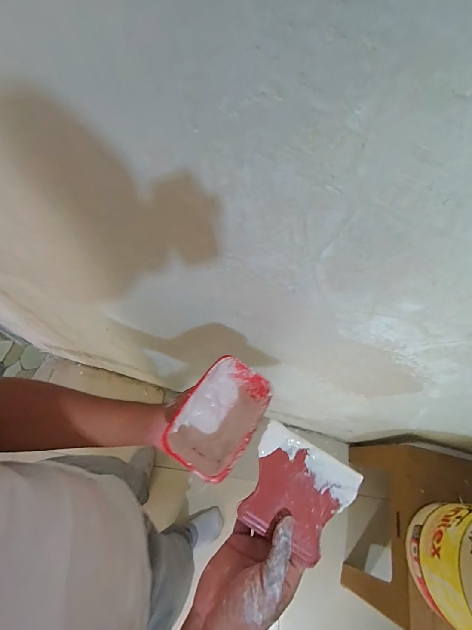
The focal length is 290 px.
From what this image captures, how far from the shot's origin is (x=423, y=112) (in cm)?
21.4

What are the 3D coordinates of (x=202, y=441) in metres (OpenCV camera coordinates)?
(-0.052, 0.196, 0.448)

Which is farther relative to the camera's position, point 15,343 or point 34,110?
point 15,343

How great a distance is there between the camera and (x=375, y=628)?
103.8cm

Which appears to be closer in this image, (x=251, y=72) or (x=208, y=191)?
(x=251, y=72)

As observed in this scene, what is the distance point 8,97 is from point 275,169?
0.295m

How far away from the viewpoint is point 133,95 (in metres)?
0.352

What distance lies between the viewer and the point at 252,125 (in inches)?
10.21

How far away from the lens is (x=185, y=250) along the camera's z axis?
47.5cm

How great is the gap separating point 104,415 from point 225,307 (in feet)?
0.933

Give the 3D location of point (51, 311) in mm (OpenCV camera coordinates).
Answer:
(-550, -10, 861)

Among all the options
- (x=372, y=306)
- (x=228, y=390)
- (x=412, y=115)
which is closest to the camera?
(x=412, y=115)

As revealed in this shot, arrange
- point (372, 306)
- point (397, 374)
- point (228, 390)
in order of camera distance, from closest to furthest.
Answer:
point (372, 306)
point (228, 390)
point (397, 374)

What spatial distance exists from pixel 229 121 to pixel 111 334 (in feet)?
2.544

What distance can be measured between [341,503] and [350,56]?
1.352ft

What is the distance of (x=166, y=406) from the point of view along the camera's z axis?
453 millimetres

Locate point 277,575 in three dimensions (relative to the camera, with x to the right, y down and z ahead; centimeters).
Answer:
(3.9, 24.5, 27.2)

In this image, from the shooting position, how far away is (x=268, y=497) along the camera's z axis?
1.062ft

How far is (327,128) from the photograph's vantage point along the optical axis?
242 millimetres

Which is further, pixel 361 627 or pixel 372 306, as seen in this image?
pixel 361 627

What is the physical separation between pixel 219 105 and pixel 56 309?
0.789 m

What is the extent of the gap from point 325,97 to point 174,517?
1.438 meters

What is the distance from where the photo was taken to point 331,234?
0.339 meters
